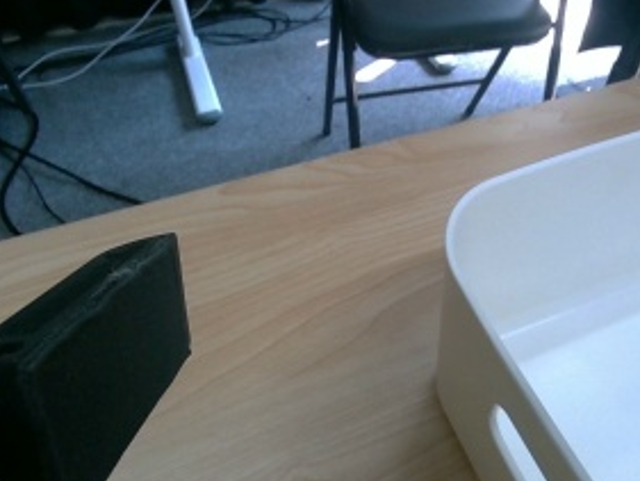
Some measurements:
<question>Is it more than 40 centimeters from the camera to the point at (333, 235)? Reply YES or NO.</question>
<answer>NO.</answer>
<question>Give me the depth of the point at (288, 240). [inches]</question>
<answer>11 inches.</answer>
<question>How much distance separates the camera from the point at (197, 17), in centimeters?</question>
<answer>183 centimeters.</answer>
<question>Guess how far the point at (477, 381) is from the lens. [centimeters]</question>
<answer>15 centimeters.</answer>
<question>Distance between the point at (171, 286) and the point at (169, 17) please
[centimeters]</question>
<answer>199 centimeters.</answer>
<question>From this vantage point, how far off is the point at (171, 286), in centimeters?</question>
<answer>9 centimeters.</answer>
